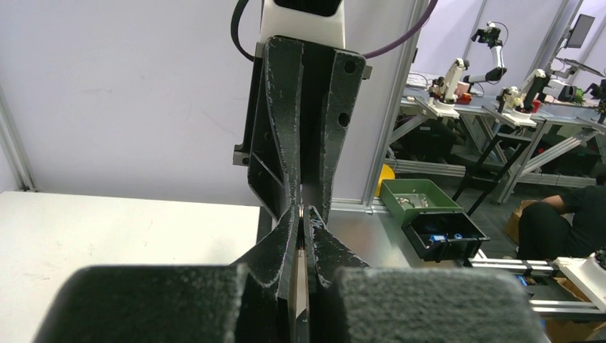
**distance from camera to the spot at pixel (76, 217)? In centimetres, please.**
77.7cm

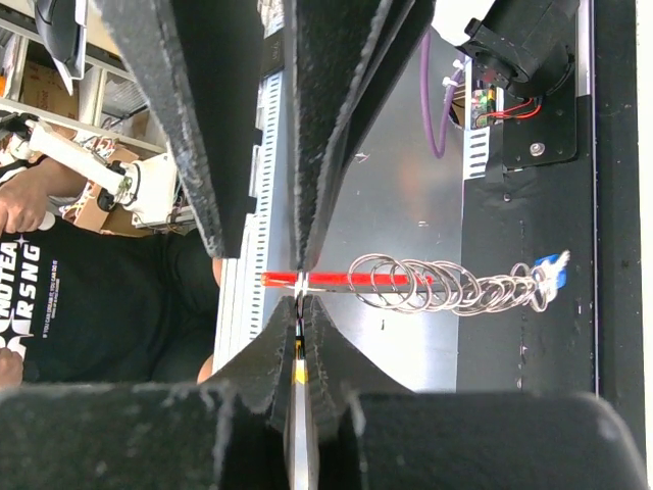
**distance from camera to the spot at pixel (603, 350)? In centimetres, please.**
40.1cm

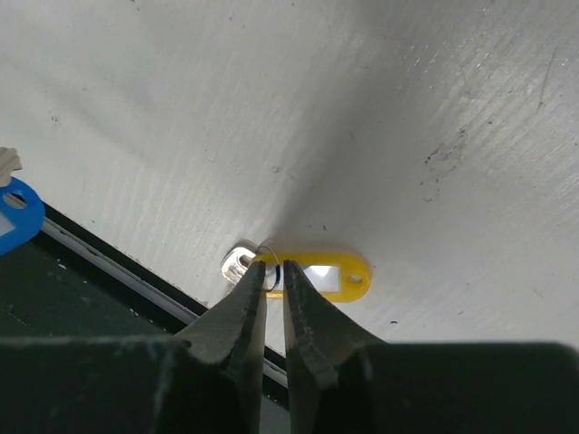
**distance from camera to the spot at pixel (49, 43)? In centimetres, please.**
13.8cm

